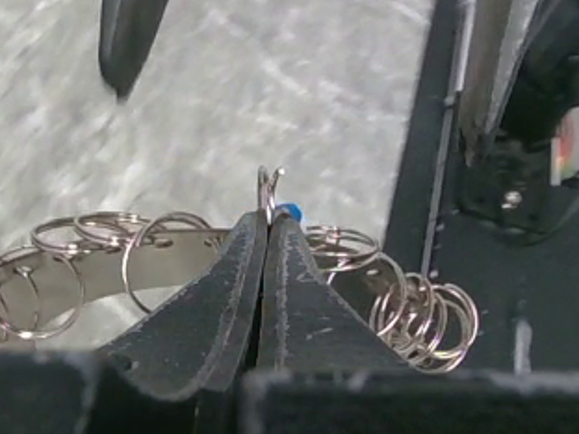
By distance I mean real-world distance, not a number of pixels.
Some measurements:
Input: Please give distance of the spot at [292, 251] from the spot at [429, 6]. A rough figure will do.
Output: Taking depth into account, the spot at [292, 251] and the spot at [429, 6] are 559mm apart.
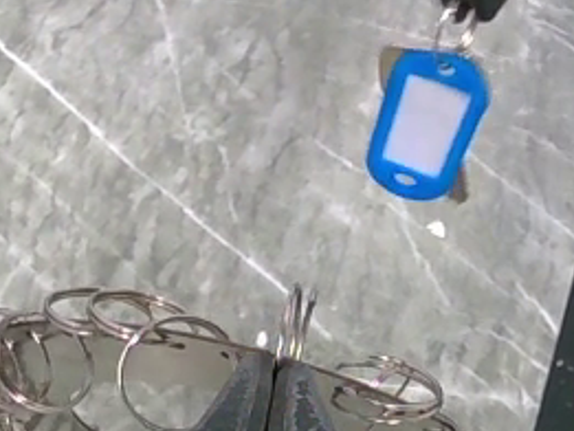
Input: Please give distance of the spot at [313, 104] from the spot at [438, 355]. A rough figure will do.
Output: Taking depth into account, the spot at [313, 104] and the spot at [438, 355] are 153mm apart.
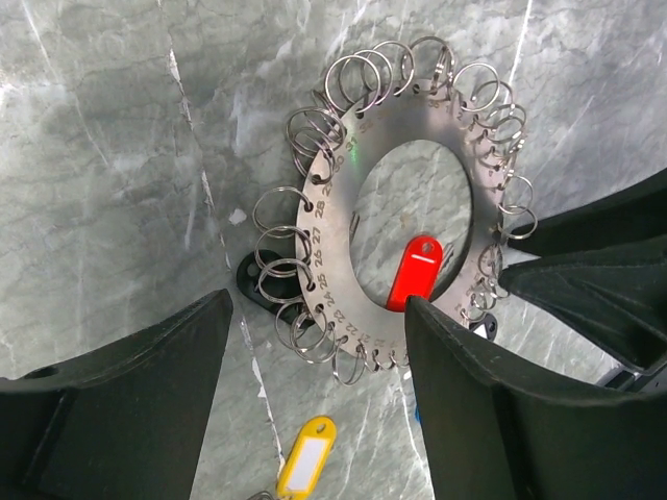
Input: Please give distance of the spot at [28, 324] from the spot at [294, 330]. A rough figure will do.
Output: Taking depth into account, the spot at [28, 324] and the spot at [294, 330] are 100mm apart.
